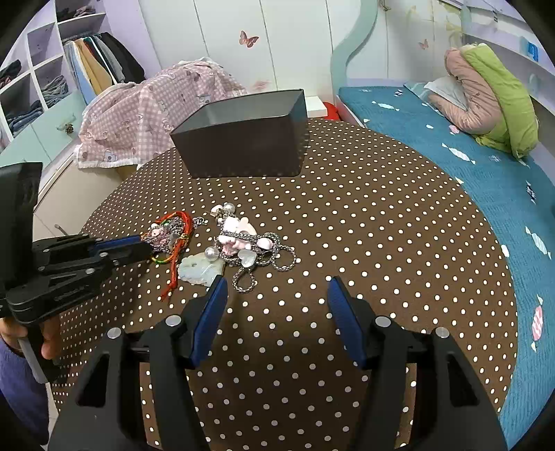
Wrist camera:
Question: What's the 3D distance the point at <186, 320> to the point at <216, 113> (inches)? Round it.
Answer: approx 9 in

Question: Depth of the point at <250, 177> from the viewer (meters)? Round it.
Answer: Approximately 0.23 m.

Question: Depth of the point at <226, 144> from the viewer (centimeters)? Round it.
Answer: I'd estimate 20 cm.

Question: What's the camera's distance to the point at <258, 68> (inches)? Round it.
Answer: Approximately 44 in.

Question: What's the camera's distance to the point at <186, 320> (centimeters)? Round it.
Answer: I'd say 8 cm.

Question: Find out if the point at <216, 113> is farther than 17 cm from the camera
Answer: Yep.

